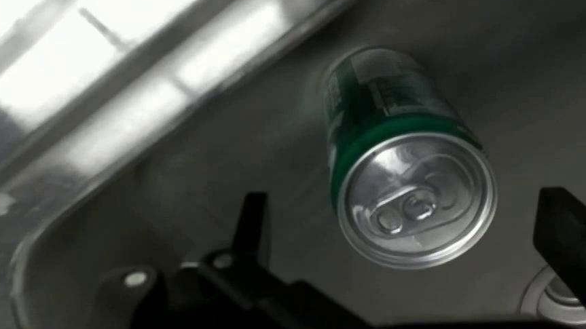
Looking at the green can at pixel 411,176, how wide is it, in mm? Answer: 49 millimetres.
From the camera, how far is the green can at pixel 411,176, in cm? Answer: 16.3 centimetres.
